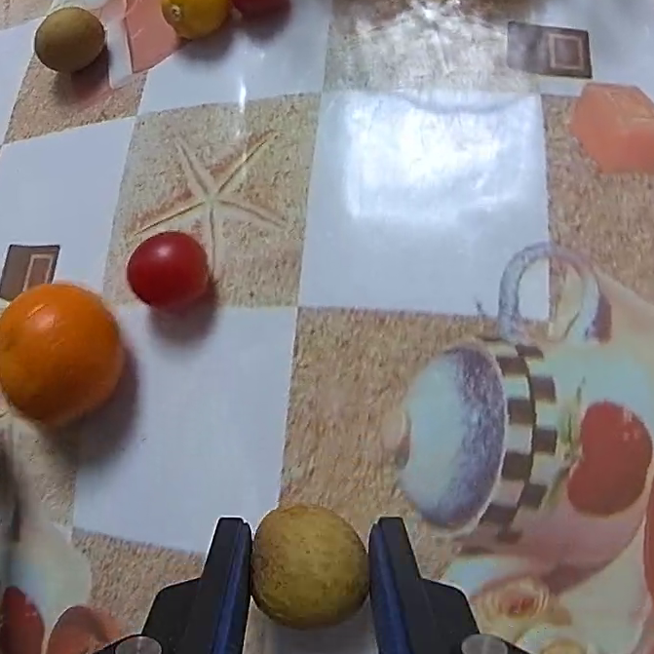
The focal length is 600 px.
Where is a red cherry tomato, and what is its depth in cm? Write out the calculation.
Location: (167, 269)
Edge pixels: (167, 232), (167, 307)
Apparent span = 307 - 232 = 75 px
Actual span: about 1.9 cm
Distance from the camera = focal length * actual span / apparent span = 600 * 1.9 / 75 = 15.2 cm
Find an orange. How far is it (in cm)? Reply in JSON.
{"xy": [58, 358], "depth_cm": 13.9}
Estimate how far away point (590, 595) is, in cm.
12.5
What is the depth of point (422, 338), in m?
0.144
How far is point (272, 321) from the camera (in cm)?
15.5
